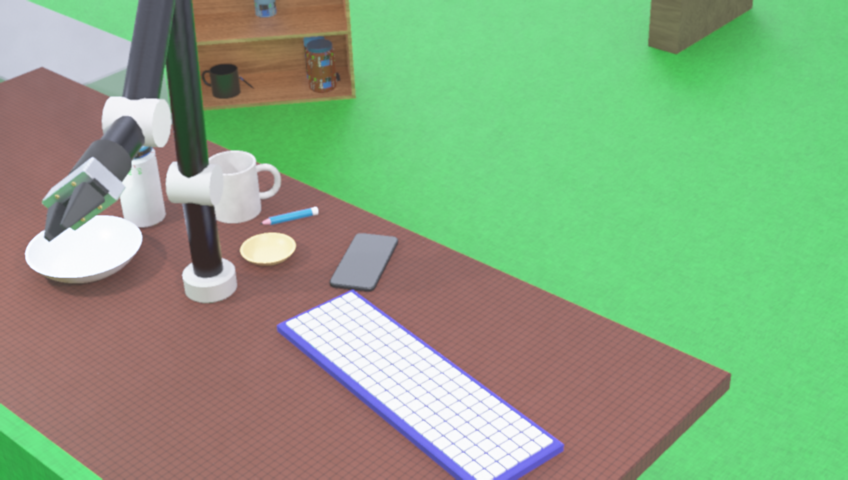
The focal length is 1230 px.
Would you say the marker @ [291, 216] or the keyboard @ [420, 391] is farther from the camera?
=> marker
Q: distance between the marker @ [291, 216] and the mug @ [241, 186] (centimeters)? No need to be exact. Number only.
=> 9
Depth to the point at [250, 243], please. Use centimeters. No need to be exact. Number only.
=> 189
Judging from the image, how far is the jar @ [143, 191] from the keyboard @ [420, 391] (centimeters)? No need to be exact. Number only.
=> 62
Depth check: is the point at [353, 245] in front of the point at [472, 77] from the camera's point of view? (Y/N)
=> Y.
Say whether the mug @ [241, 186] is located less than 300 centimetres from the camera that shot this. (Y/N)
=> Y.
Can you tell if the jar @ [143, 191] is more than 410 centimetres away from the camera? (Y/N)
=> N.
